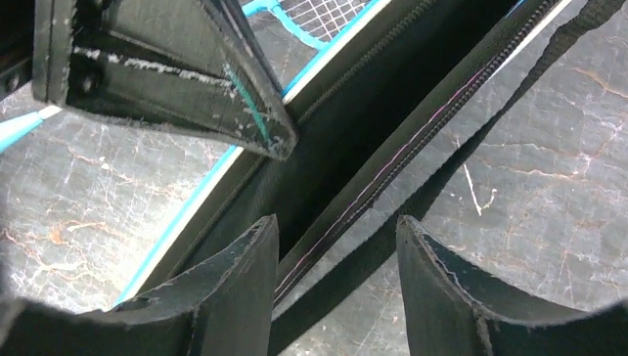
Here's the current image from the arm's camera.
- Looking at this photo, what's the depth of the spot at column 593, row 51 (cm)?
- From where the picture was taken, the spot at column 593, row 51 is about 34.3 cm away.
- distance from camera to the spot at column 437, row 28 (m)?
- The depth of the spot at column 437, row 28 is 0.149 m.
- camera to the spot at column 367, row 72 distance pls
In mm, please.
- The spot at column 367, row 72 is at a depth of 155 mm.
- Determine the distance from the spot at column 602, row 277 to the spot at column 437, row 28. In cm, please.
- The 3D distance between the spot at column 602, row 277 and the spot at column 437, row 28 comes to 28.9 cm.
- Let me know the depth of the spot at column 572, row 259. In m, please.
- The spot at column 572, row 259 sits 0.327 m from the camera.
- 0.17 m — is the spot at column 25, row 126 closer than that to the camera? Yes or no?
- no
